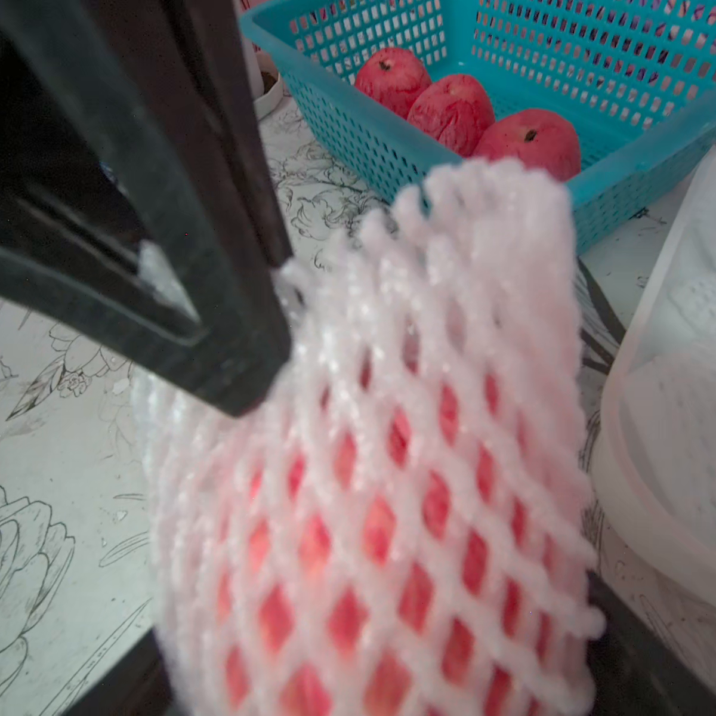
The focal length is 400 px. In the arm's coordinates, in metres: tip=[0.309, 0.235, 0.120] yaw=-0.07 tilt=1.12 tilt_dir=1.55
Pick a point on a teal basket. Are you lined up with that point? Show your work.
Teal basket: at (649, 70)
Spot straight below the gripper: (397, 581)
Offset right in the picture ≈ 0.190 m
Offset up in the picture ≈ 0.332 m
Picture right, in the arm's axes = (cos(yaw), sin(yaw)) = (cos(-0.07), sin(-0.07)) = (0.998, -0.070)
Picture up, in the arm's axes = (-sin(yaw), cos(yaw)) = (0.070, 0.998)
Move = offset right × picture right + offset up × picture up = 0.190 × (0.998, -0.070) + 0.332 × (0.070, 0.998) = (0.213, 0.318) m
Target = tip + move = (0.309, 0.235) + (0.213, 0.318) = (0.522, 0.553) m
Length of the move = √(0.213² + 0.318²) = 0.383 m
Lined up (within 0.02 m)? 0.383 ≥ 0.02, so no
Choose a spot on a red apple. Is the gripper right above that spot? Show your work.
Red apple: at (533, 135)
Spot straight below the gripper: (397, 581)
Offset right in the picture ≈ 0.082 m
Offset up in the picture ≈ 0.235 m
Picture right, in the arm's axes = (cos(yaw), sin(yaw)) = (cos(-0.07), sin(-0.07)) = (0.998, -0.070)
Picture up, in the arm's axes = (-sin(yaw), cos(yaw)) = (0.070, 0.998)
Move = offset right × picture right + offset up × picture up = 0.082 × (0.998, -0.070) + 0.235 × (0.070, 0.998) = (0.098, 0.229) m
Target = tip + move = (0.309, 0.235) + (0.098, 0.229) = (0.407, 0.464) m
Length of the move = √(0.098² + 0.229²) = 0.249 m
Lined up (within 0.02 m)? 0.249 ≥ 0.02, so no
